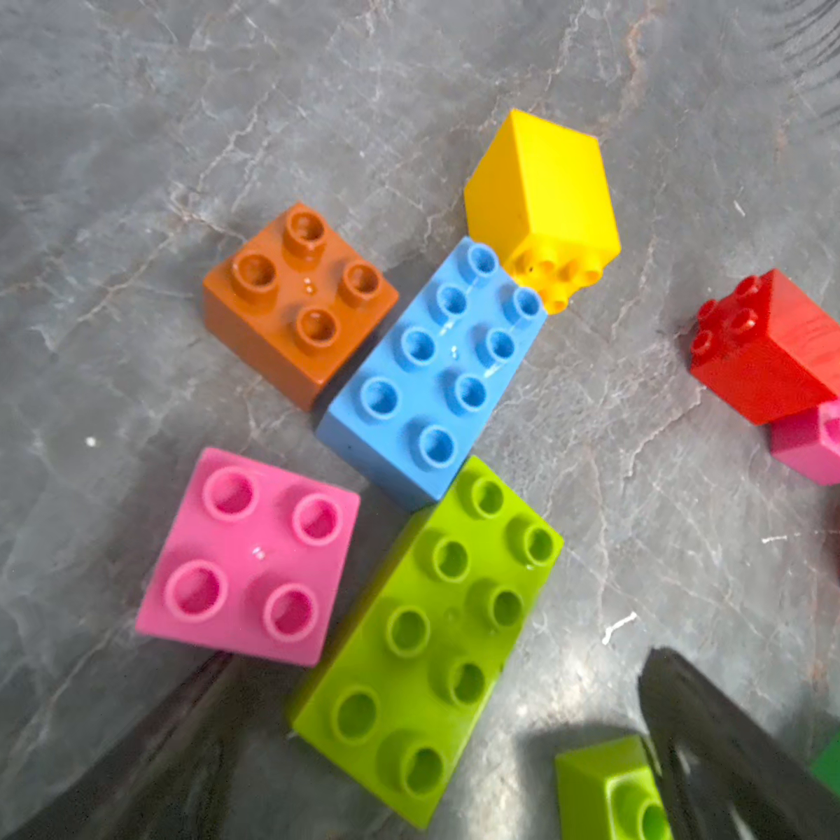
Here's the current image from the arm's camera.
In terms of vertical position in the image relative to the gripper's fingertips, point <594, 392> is further up.
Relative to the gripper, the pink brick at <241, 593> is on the left.
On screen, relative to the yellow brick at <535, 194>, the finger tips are lower.
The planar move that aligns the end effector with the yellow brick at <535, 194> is 2.5 cm to the right and 8.2 cm up.
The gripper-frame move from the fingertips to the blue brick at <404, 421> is 0.9 cm to the left, 3.9 cm up and 3.4 cm forward.
